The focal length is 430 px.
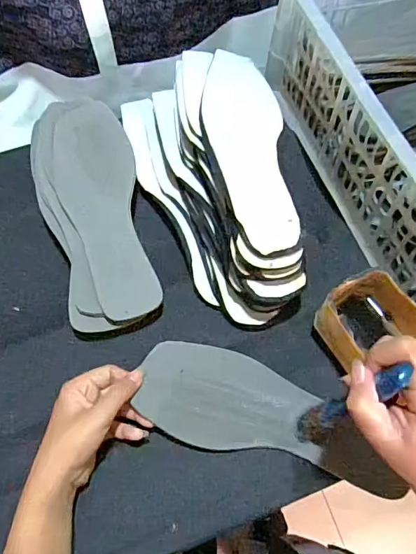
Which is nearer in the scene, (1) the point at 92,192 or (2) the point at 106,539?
(2) the point at 106,539

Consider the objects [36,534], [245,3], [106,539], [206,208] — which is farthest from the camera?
[245,3]

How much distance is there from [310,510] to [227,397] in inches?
37.89

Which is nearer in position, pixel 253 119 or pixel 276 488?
pixel 276 488

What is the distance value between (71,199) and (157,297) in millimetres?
143

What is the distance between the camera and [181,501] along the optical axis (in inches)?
14.39

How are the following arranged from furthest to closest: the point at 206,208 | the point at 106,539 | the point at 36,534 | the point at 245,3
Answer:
the point at 245,3 > the point at 206,208 > the point at 106,539 > the point at 36,534

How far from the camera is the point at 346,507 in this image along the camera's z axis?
3.834 feet

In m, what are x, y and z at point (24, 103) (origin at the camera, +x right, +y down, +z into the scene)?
(-0.289, -0.273, 0.682)

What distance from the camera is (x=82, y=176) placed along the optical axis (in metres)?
0.46

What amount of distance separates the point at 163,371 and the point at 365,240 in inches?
10.00

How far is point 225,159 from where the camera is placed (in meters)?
0.43

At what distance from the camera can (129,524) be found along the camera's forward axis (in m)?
0.36

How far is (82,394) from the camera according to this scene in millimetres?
365

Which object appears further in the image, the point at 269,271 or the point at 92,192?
the point at 92,192

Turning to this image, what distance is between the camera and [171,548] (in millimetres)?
350

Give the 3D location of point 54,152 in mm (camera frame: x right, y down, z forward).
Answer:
(-164, -133, 463)

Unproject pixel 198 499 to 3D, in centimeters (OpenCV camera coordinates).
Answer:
(-0.8, 18.7, 36.3)

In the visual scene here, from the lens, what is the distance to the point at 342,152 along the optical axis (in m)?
0.46

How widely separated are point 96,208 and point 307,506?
41.92 inches

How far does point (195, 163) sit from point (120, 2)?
282mm

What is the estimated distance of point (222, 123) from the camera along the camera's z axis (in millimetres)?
450

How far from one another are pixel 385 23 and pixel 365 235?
10.52 inches
